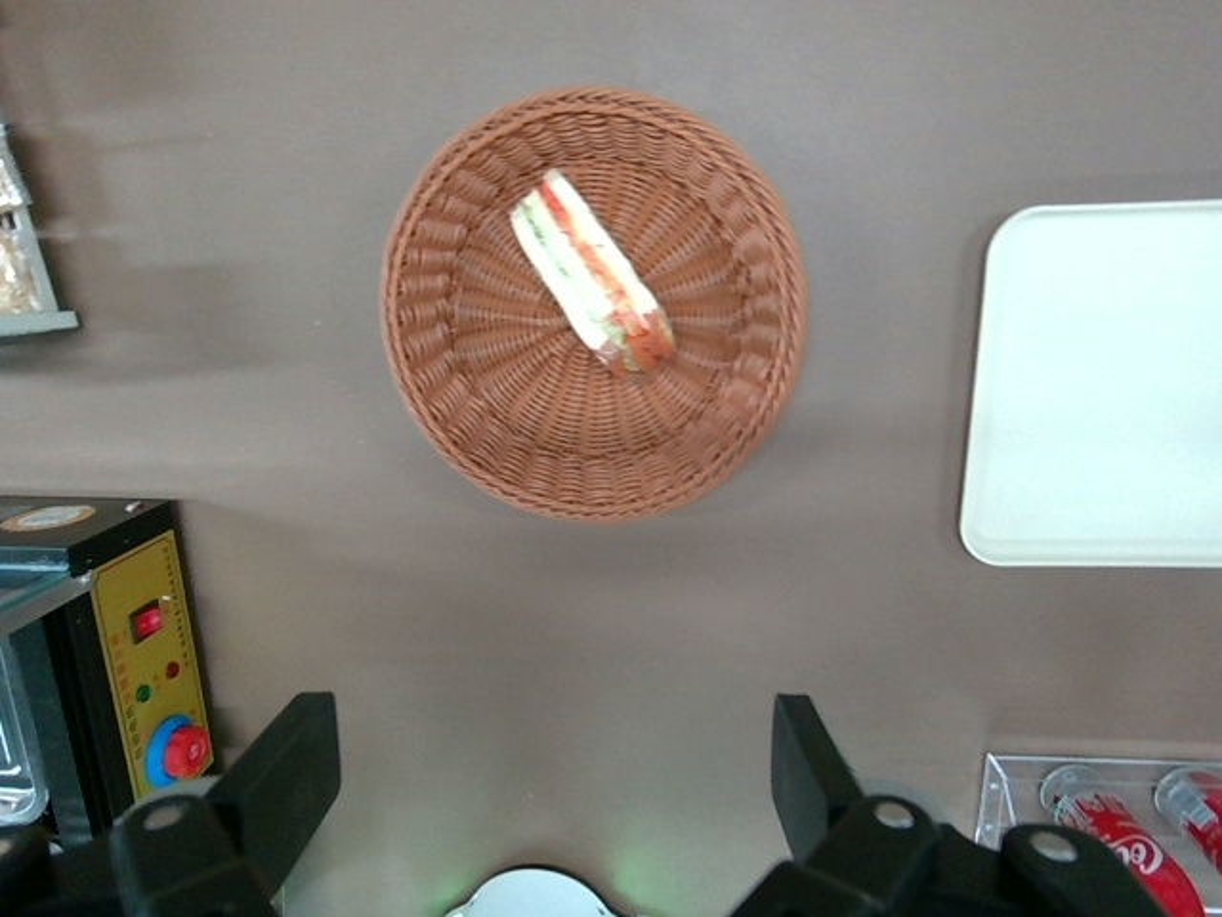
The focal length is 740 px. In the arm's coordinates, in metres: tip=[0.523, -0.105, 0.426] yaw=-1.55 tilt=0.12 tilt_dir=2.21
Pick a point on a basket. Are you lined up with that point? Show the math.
Basket: at (569, 440)
Where the gripper would land: (651, 408)
Error right in the image: about -0.064 m
Error up in the image: about -0.025 m
Image right, in the arm's axes = (cos(yaw), sin(yaw)) = (cos(-1.55), sin(-1.55)) = (0.021, -1.000)
Image up, in the arm's axes = (-sin(yaw), cos(yaw)) = (1.000, 0.021)
Move = error right * image right + error up * image up = -0.064 * (0.021, -1.000) + (-0.025) * (1.000, 0.021) = (-0.026, 0.063) m
Target = tip + move = (0.523, -0.105) + (-0.026, 0.063) = (0.497, -0.042) m
Length of the move = sqrt((-0.026)^2 + 0.063^2) = 0.068 m
Lined up (within 0.02 m)? 0.068 >= 0.02, so no
